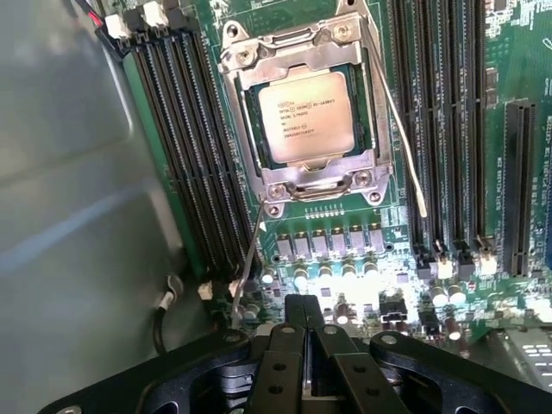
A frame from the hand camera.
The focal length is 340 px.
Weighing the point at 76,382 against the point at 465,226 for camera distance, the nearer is the point at 76,382.
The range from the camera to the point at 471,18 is 14.3 centimeters.
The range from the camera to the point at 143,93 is 18.2 centimeters.
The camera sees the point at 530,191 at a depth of 16.2 centimeters.
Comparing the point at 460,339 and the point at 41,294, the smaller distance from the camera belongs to the point at 41,294.
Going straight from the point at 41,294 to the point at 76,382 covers 4.0 centimeters.
